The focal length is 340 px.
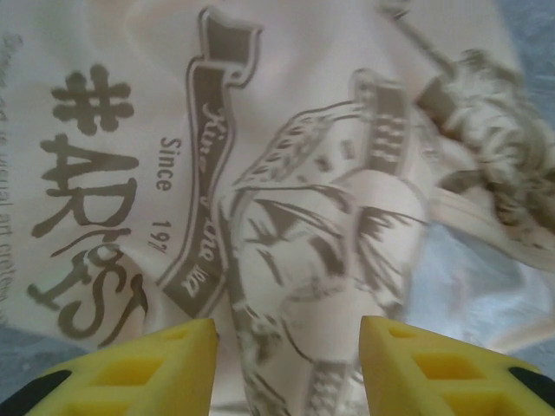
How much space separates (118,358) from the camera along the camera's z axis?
0.230ft

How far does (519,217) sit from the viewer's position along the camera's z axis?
149 millimetres

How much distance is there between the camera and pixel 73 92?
107 mm

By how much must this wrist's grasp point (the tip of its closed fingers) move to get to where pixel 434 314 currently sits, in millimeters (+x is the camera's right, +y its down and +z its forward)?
(59, 7, 41)

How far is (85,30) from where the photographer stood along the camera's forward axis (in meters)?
0.103

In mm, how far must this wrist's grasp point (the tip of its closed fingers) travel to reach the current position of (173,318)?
42

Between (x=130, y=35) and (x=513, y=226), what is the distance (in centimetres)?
16.9

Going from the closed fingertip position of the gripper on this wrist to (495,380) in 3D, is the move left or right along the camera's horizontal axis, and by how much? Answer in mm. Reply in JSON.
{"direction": "right", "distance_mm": 36}

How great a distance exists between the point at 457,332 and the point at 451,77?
10.4 centimetres

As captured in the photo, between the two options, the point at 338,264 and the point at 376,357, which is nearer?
the point at 376,357

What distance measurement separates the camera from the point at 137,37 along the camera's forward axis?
0.360 feet

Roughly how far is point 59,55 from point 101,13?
1.9cm

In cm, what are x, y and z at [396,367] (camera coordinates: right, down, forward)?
(2.2, 3.1, 6.5)

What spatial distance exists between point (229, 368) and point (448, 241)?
3.86 inches

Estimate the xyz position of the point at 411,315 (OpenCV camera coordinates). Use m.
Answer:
(0.050, 0.041, 0.130)

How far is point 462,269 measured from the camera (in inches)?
5.49

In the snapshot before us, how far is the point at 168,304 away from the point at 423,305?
0.311 feet

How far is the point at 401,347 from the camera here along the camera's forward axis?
7.1 cm

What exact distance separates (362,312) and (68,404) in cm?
8.4

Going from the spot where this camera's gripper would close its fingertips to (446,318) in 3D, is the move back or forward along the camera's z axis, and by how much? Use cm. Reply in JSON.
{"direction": "forward", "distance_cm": 4.3}

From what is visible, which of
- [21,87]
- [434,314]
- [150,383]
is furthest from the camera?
[434,314]

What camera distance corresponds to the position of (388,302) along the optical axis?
0.114 meters

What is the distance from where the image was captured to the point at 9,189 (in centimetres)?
10.7

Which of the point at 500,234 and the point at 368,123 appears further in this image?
the point at 500,234

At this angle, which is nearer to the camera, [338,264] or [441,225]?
[338,264]

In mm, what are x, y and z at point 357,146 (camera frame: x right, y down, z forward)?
(24, -20, 110)

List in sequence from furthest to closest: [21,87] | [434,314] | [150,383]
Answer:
[434,314], [21,87], [150,383]
